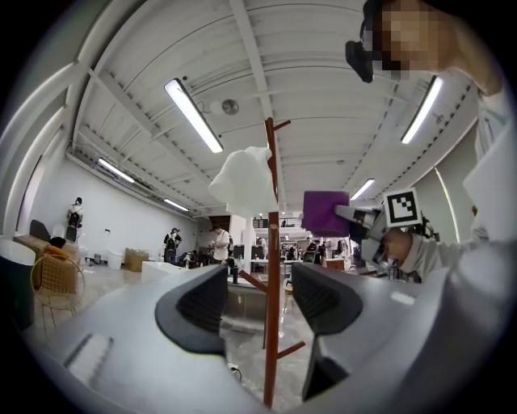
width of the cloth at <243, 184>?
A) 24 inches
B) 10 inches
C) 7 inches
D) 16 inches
C) 7 inches
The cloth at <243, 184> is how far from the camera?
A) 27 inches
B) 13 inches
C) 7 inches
B) 13 inches
